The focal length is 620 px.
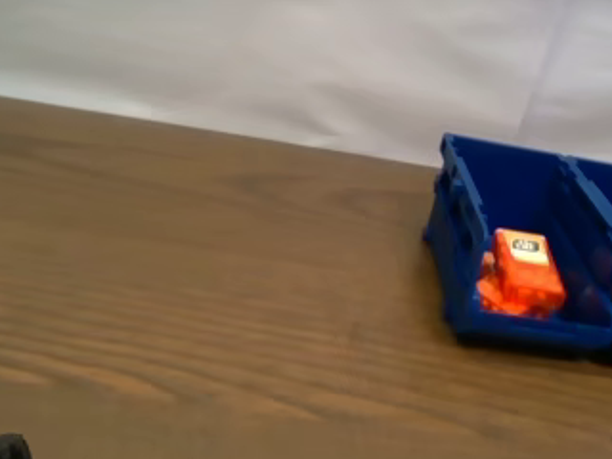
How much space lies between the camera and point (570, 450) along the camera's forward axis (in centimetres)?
32.7

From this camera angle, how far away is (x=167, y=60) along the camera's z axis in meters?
0.590

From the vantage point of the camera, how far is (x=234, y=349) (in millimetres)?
358

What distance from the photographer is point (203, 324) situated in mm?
372

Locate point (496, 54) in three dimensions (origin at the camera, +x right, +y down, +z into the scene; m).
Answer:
(0.174, -0.159, 0.566)

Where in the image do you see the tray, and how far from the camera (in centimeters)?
[546,329], 37.1 centimeters

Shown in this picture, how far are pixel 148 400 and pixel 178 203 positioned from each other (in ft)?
0.673

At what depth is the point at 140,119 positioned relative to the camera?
619 millimetres

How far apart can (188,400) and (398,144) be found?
0.376 metres

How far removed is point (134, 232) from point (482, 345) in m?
0.253

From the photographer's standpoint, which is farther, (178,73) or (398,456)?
(178,73)

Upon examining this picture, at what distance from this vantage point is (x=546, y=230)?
1.551 ft

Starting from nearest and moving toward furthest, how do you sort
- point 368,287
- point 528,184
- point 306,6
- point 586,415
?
1. point 586,415
2. point 368,287
3. point 528,184
4. point 306,6

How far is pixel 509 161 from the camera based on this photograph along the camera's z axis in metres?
0.480

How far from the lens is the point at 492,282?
39.5cm

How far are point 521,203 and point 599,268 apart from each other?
11.7 centimetres

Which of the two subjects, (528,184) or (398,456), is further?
(528,184)

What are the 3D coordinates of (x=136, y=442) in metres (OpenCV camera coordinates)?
(-0.080, 0.101, 0.291)
